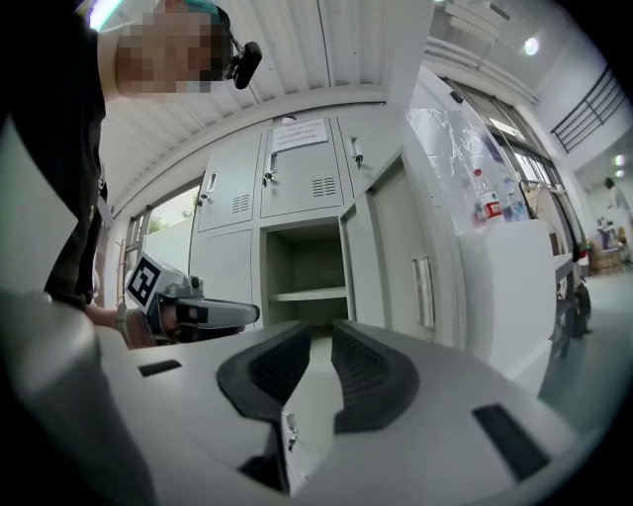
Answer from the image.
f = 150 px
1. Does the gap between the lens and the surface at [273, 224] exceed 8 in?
Yes.
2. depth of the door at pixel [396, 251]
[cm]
22.5
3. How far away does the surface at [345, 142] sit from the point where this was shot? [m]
0.457
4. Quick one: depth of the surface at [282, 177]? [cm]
46.6
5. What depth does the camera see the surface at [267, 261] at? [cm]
45.7
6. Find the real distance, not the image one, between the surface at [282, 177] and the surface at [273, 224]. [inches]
6.7
